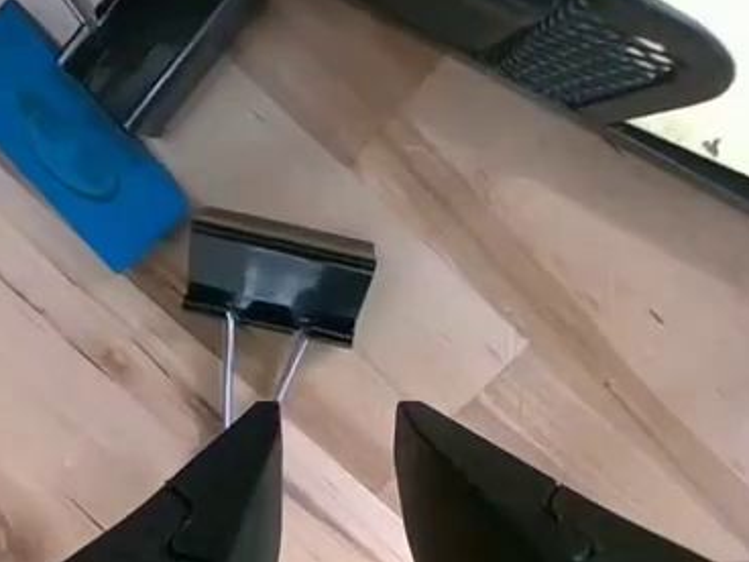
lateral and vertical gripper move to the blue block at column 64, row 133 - left 49 mm, then up 45 mm
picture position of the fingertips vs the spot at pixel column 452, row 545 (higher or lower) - higher
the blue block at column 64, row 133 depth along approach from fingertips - 25 mm
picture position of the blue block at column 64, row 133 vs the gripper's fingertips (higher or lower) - higher
